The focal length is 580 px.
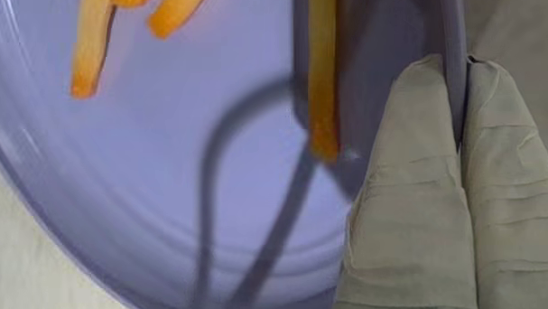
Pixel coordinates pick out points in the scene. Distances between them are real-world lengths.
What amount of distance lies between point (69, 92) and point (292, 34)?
9.2 centimetres

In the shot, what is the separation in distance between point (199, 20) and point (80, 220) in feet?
0.280

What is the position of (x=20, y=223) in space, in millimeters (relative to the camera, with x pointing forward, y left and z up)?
(285, 108, -29)

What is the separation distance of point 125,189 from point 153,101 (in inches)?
1.33

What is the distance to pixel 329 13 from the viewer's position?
15.4 centimetres

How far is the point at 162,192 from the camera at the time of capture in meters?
0.213

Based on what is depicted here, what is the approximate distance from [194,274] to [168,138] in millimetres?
46

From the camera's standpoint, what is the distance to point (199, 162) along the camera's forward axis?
0.204 meters

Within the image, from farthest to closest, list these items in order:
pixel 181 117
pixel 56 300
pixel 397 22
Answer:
pixel 56 300 > pixel 181 117 > pixel 397 22

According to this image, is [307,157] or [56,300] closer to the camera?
[307,157]

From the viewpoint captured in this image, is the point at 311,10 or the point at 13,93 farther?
the point at 13,93

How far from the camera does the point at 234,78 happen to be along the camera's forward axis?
0.615ft

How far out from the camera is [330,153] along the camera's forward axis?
17.1 cm

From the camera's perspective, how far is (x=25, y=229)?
28.6 centimetres

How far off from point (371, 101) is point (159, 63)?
0.079m

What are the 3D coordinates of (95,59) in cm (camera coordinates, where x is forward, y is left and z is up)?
(20.9, 5.8, 3.3)

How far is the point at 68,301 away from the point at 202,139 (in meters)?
0.139

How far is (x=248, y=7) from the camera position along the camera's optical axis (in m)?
0.175

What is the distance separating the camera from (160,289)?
21.0cm

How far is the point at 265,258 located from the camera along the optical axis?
19.2 centimetres

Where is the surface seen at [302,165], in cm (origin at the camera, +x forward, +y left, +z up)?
(18.0, -0.9, -0.3)

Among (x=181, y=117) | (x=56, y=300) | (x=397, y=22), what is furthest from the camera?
(x=56, y=300)
